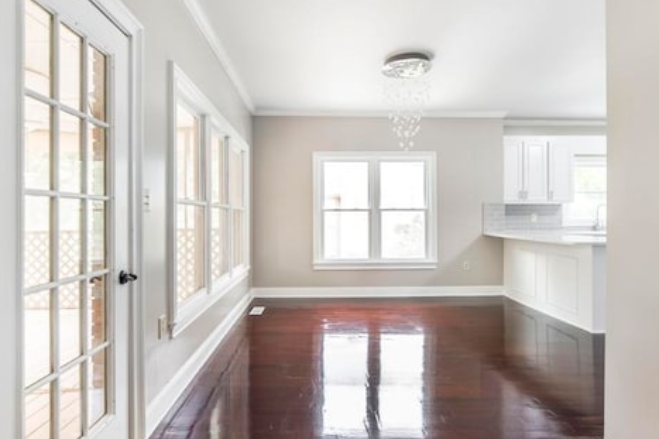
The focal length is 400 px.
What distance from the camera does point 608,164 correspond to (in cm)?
177

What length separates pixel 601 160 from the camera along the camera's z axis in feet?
19.7

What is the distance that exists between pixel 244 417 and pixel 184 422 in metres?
0.33

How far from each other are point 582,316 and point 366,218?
2850 millimetres

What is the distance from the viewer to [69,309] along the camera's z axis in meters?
1.51

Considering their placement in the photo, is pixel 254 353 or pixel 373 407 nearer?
pixel 373 407

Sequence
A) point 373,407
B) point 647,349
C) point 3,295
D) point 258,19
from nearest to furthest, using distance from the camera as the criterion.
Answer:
1. point 3,295
2. point 647,349
3. point 373,407
4. point 258,19

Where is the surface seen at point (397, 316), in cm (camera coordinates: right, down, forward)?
(77, 110, 454)

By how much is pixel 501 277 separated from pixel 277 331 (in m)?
3.46

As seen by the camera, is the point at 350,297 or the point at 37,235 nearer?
the point at 37,235

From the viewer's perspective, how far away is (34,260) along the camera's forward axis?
1.32m

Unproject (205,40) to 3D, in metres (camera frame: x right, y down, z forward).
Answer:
(-0.99, -1.42, 3.14)

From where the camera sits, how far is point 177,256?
2576mm

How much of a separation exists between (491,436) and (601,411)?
816 millimetres

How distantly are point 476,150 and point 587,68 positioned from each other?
74.0 inches

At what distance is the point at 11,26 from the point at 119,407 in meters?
1.57

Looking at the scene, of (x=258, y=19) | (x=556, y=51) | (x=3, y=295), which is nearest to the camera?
(x=3, y=295)

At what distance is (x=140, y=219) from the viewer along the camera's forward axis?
6.49ft

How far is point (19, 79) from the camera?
3.97 feet

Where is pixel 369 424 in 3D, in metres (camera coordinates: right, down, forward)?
(0.22, 1.14, 2.24)

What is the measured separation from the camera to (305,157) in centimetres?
565

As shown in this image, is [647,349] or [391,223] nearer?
[647,349]

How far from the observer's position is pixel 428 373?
9.65 feet
